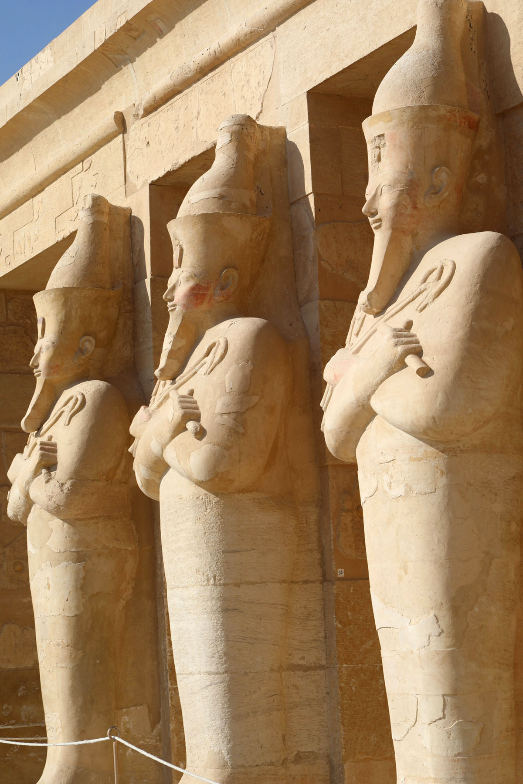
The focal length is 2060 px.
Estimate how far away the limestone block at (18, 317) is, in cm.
1449.5
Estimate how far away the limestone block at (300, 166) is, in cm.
901.9
